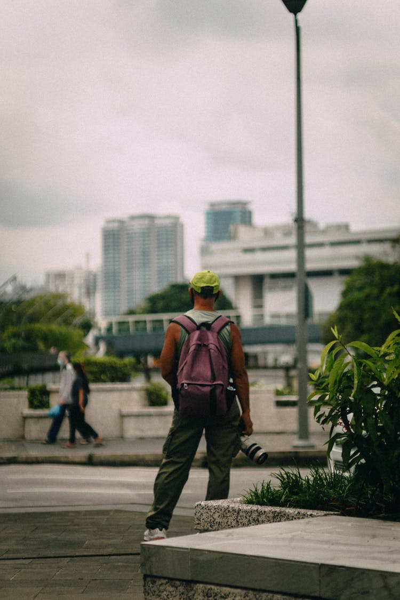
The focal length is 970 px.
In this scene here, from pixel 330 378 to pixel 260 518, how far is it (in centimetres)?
86

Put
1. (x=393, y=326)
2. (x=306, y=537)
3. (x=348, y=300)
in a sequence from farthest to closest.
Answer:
(x=348, y=300)
(x=393, y=326)
(x=306, y=537)

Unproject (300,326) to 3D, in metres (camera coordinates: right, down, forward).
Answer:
(1.66, 0.43, 16.06)

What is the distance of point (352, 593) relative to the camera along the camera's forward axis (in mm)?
3750

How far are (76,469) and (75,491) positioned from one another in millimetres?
2813

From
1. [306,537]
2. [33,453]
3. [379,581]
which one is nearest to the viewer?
[379,581]

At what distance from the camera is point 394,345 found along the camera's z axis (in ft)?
17.1

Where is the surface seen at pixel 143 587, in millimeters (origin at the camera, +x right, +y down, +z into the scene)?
(-260, 1329, 4496)

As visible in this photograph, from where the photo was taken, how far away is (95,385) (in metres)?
18.5

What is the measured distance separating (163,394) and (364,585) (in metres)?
15.5

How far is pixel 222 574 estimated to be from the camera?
4117 mm

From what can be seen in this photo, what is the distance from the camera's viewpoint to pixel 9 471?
1300cm

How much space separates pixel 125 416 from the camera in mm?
17938

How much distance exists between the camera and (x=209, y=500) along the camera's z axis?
624cm

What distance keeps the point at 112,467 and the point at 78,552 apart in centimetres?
749

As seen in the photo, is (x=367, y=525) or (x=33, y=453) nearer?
(x=367, y=525)

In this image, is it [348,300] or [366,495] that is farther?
[348,300]

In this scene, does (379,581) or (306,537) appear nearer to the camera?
(379,581)

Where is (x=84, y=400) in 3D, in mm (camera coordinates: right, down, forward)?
(-1918, 1666, 16078)

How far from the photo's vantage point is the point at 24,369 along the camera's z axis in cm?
2742

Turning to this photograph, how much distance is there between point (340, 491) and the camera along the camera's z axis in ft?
17.7

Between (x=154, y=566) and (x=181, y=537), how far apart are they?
0.22m

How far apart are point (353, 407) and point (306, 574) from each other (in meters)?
1.15
